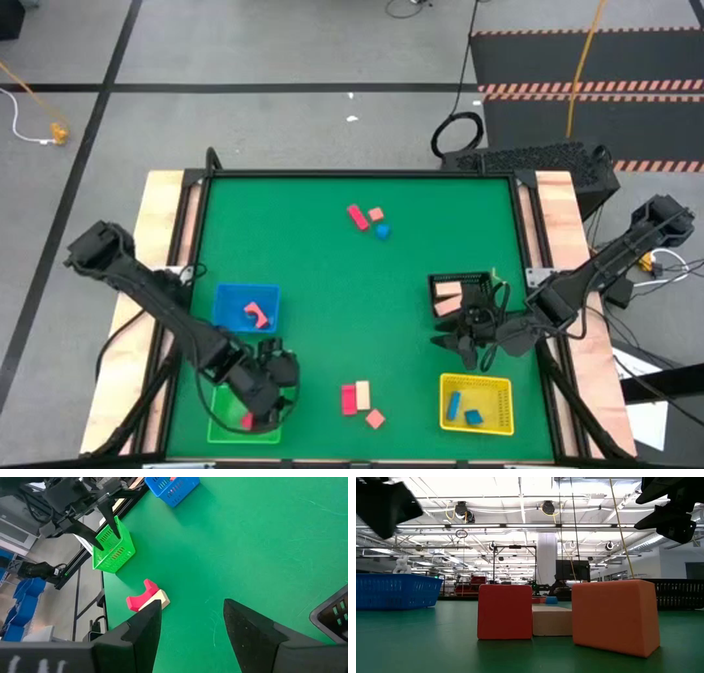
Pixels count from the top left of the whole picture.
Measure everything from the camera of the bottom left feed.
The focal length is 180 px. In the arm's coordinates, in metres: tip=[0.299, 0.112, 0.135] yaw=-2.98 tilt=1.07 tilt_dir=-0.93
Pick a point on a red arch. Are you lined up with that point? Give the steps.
Red arch: at (140, 597)
Going straight down, the gripper lands at: (263, 640)
Offset right in the picture ~ -0.189 m
Offset up in the picture ~ 0.095 m
Picture right, in the arm's axes = (cos(yaw), sin(yaw)) = (cos(-2.98), sin(-2.98)) = (-0.987, -0.161)
Picture up, in the arm's axes = (-sin(yaw), cos(yaw)) = (0.161, -0.987)
Move = offset right * picture right + offset up * picture up = -0.189 * (-0.987, -0.161) + 0.095 * (0.161, -0.987) = (0.202, -0.063) m
Target = tip + move = (0.299, 0.112) + (0.202, -0.063) = (0.501, 0.049) m
Distance to move = sqrt(0.202**2 + (-0.063)**2) = 0.212 m
Lined up (within 0.02 m)? 0.212 >= 0.02, so no
